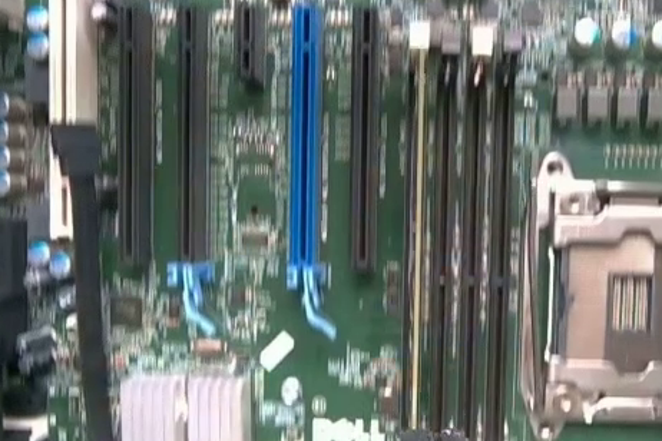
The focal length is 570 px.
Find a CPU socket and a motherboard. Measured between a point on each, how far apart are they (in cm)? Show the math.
CPU socket: at (632, 277), depth: about 20.0 cm
Motherboard: at (421, 151), depth: about 20.0 cm
Difference across the image: about 8.7 cm
Depth difference = 20.0 - 20.0 = 0.0 cm
Distance = sqrt(difference across the image^2 + depth difference^2) = sqrt(8.7^2 + 0.0^2) = 8.7 cm
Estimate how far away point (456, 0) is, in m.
0.199
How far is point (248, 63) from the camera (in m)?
0.194
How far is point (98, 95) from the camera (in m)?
0.203
